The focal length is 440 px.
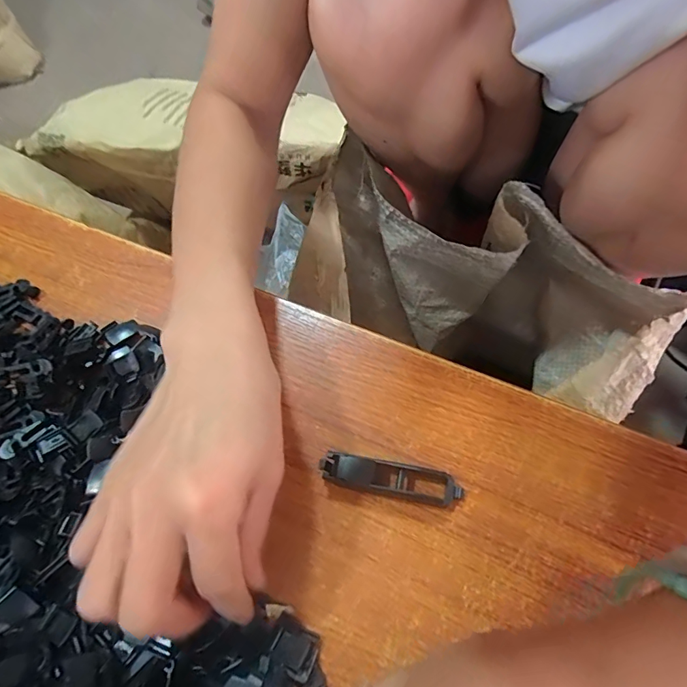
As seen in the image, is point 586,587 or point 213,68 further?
point 213,68

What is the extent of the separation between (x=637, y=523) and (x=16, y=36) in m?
1.922

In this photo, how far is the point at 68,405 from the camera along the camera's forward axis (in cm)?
26.1

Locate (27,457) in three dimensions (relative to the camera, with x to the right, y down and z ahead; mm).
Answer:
(-177, 64, 247)

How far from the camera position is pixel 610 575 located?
223mm

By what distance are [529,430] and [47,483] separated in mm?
270

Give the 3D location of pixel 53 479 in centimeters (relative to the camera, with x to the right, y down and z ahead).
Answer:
(-15.9, 7.4, 24.2)

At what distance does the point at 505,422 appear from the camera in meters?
0.256

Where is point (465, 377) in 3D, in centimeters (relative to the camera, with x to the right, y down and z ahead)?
(7.4, 2.1, 26.8)

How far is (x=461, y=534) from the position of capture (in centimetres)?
23.5

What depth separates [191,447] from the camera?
0.170 m

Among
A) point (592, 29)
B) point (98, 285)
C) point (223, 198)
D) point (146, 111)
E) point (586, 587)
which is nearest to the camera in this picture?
point (592, 29)

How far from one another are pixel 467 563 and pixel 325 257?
249mm

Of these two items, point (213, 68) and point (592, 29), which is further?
point (213, 68)

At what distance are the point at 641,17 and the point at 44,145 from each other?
92.3cm

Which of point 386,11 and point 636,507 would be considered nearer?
point 386,11

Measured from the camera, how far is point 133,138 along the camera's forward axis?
76.3 centimetres

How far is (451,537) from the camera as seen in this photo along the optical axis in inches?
9.23

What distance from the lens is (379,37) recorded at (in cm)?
21.6

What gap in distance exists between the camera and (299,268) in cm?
38.3

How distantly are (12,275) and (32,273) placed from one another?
0.014 metres

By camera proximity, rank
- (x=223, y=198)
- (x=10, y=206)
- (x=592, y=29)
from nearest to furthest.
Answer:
(x=592, y=29) < (x=223, y=198) < (x=10, y=206)

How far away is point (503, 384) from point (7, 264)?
35.2 centimetres
